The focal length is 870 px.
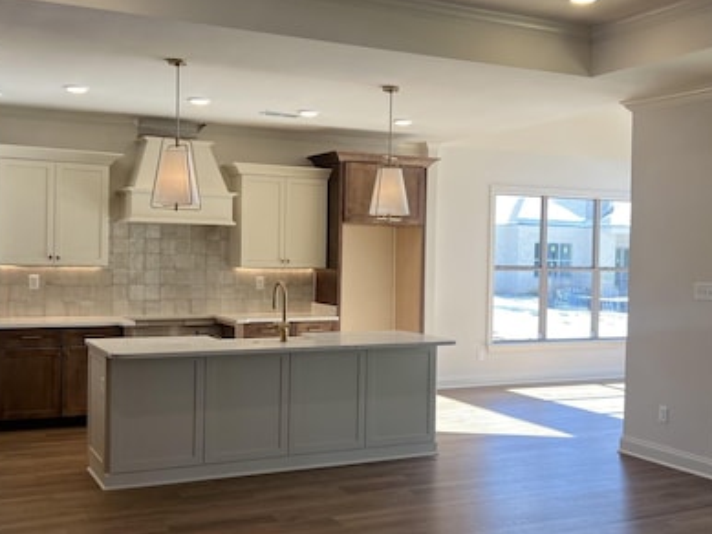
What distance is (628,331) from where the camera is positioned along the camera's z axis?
241 inches

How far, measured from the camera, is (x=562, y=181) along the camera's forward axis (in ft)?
31.1

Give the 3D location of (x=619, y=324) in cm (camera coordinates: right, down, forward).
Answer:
(305, 67, 998)

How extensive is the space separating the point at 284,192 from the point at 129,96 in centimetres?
197

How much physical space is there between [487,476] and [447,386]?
3.40m

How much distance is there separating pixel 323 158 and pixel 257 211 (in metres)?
0.87

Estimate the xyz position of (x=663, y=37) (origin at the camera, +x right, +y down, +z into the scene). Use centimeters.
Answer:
(171, -128, 480)

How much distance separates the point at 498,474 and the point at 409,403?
79 cm

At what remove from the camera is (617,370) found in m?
9.85

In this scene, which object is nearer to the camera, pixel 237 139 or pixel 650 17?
pixel 650 17

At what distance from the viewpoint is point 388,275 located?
9027 mm

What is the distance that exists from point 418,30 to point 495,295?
491 cm

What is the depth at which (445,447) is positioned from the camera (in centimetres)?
620

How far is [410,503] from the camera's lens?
480 centimetres

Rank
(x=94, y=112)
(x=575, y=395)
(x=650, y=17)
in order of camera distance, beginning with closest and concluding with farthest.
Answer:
1. (x=650, y=17)
2. (x=94, y=112)
3. (x=575, y=395)

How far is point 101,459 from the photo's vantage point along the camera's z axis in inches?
200

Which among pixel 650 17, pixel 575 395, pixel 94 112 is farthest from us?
pixel 575 395

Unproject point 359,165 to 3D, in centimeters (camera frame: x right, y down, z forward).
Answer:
(4, -93, 795)

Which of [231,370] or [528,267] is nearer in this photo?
[231,370]

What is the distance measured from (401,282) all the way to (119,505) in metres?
4.70

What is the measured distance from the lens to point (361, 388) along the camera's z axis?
571 centimetres

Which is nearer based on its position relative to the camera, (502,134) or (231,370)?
(231,370)

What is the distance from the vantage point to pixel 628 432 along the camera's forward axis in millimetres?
6153
